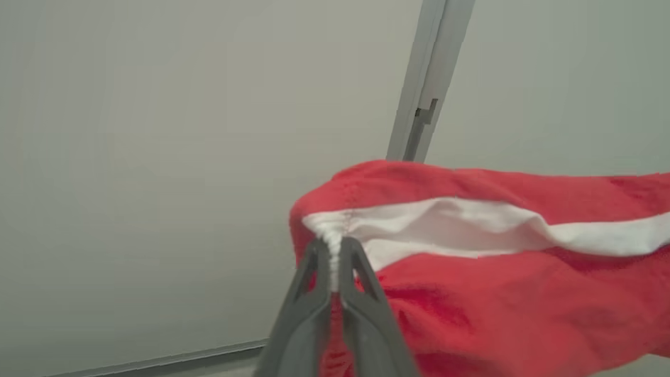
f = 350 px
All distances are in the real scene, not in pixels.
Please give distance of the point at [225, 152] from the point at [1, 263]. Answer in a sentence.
A straight line from the point at [225, 152] to the point at [1, 263] would be 11.2 inches long.
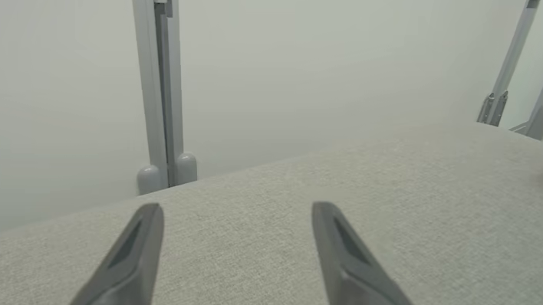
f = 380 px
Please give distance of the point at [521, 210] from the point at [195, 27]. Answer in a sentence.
A straight line from the point at [521, 210] to the point at [195, 27] would be 19.2 inches long.
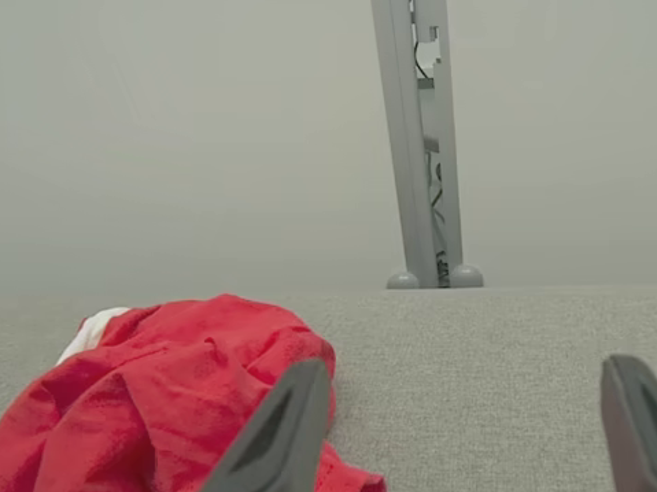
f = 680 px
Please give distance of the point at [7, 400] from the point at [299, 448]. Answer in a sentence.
A straight line from the point at [7, 400] to the point at [299, 448] would be 14.4 inches long.
